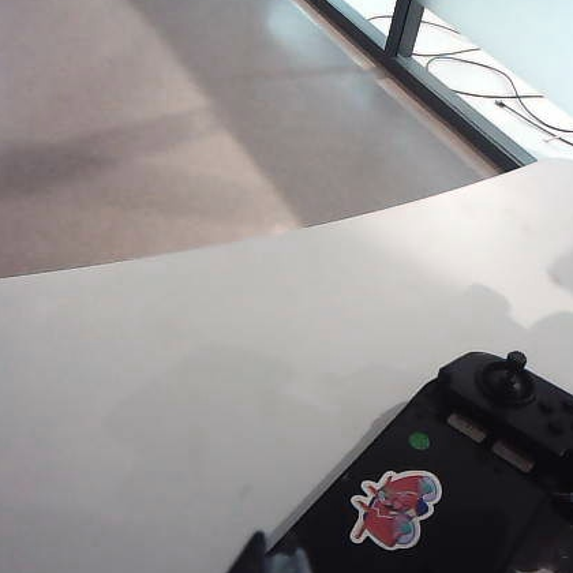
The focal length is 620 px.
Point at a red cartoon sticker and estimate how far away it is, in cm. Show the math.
Location: (399, 501)
Endpoints: (356, 510), (433, 510)
Span in pixels = 433 - 356 = 77 px
Actual span ≈ 3.5 cm
Depth = focal length · actual span / span in pixels = 620 · 3.5 / 77 = 28.2 cm
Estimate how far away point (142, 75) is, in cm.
187.1
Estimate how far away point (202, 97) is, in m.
1.850
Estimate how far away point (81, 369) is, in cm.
32.5
